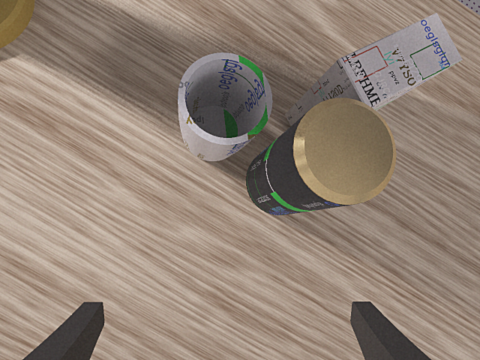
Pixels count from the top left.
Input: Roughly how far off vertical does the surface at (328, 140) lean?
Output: around 90°
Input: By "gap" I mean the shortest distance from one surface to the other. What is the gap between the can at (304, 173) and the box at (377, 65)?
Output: around 0.9cm
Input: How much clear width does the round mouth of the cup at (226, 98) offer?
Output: around 4.8cm
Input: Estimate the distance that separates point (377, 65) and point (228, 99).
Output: around 11.4cm
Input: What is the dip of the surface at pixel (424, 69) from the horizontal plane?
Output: around 0°
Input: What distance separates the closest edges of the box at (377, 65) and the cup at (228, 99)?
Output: around 3.3cm
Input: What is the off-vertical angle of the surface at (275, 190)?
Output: around 0°
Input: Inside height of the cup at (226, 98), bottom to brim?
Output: around 7.9cm
